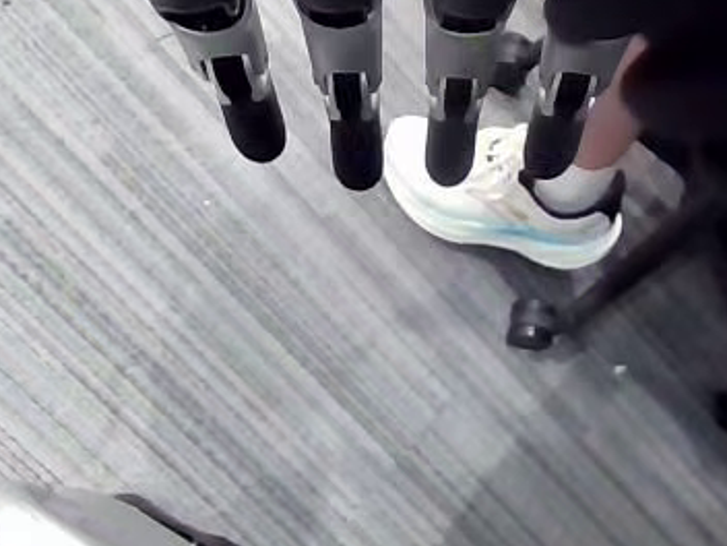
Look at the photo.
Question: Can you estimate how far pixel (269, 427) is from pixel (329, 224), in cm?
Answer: Best guess: 21 cm.

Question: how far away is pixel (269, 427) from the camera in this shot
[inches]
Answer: 25 in from the camera.

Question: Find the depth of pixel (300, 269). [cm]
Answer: 66 cm or so.

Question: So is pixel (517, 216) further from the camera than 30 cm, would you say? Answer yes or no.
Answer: yes

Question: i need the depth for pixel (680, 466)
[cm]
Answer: Approximately 72 cm.

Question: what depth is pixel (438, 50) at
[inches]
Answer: Its depth is about 6 in.

